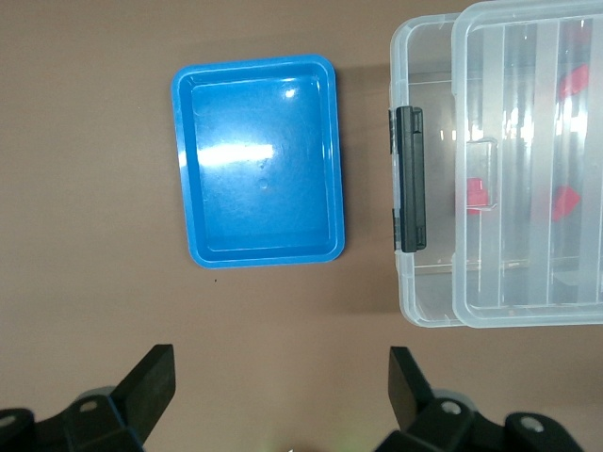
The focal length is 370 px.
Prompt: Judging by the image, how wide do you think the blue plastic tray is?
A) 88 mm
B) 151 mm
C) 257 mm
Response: C

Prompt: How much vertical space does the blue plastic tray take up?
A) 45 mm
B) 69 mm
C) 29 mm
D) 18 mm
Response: C

